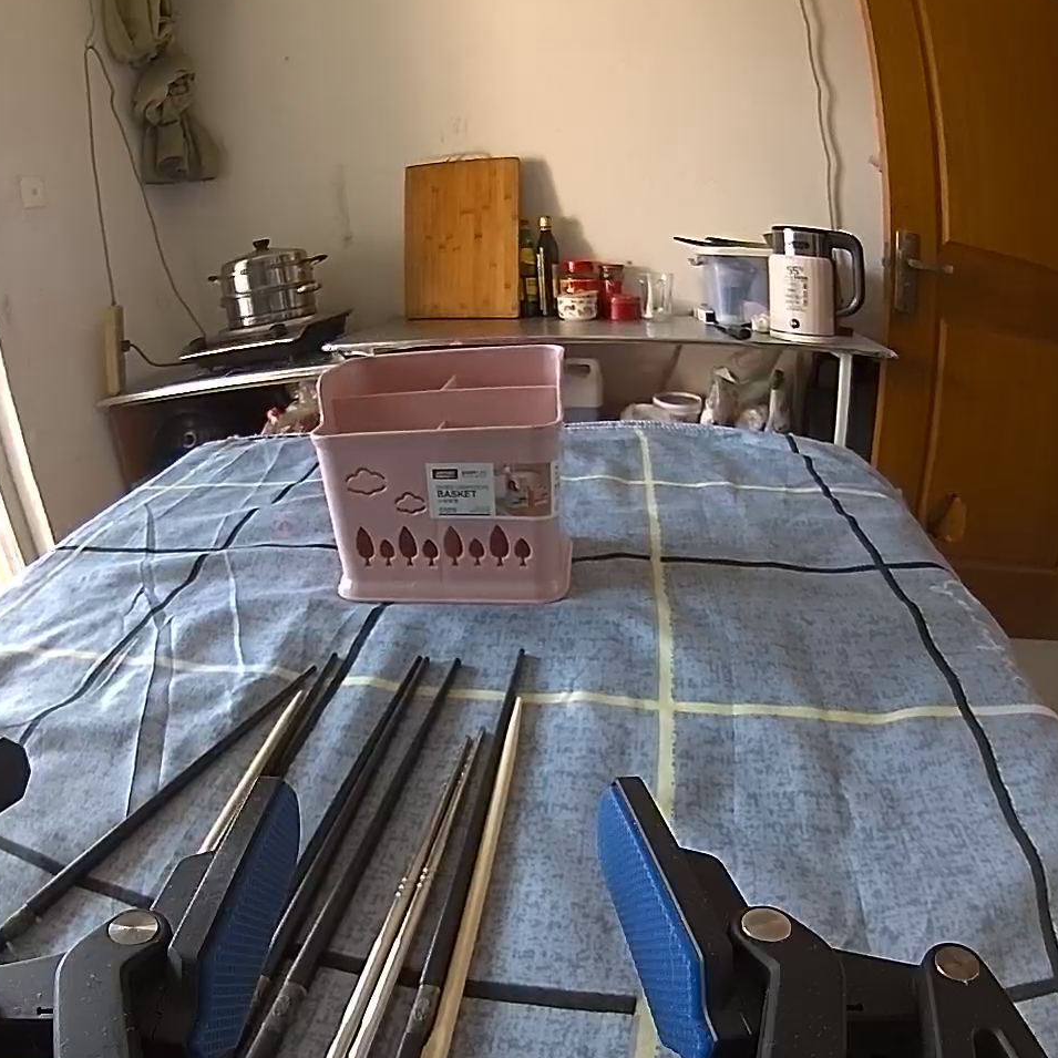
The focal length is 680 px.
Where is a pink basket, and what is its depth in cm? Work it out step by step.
Pixel: (438, 447)
Edge pixels: (325, 482), (558, 472)
Size in pixels = sqrt((558 - 325)**2 + (482 - 472)**2) = 233 px
Physical size ~ 13.9 cm
Depth = focal length * physical size / size in pixels = 680 * 13.9 / 233 = 40.6 cm
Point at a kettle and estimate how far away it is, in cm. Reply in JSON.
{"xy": [801, 266], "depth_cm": 105.7}
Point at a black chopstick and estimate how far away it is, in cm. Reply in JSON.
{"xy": [259, 1051], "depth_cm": 18.4}
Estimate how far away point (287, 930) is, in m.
0.23
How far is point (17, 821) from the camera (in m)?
0.28
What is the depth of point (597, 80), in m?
1.29
